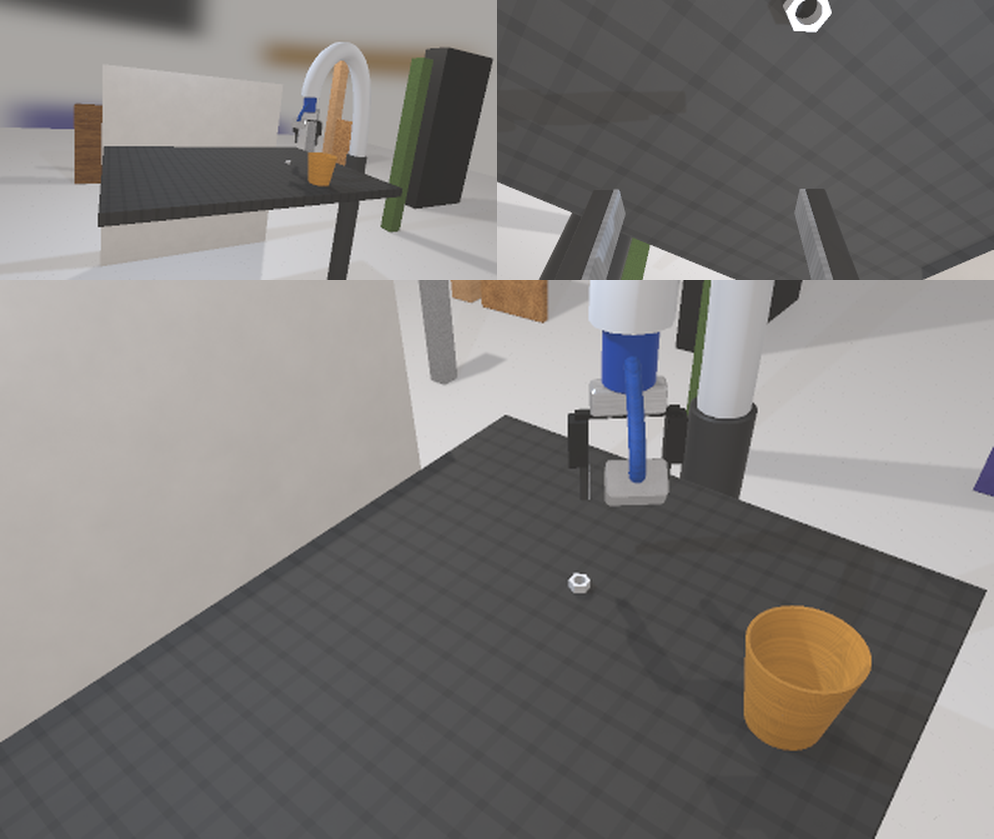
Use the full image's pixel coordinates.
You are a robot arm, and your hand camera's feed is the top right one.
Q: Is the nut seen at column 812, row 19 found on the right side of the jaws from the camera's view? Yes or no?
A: Yes
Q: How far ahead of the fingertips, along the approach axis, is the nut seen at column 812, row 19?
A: 7.1 cm ahead.
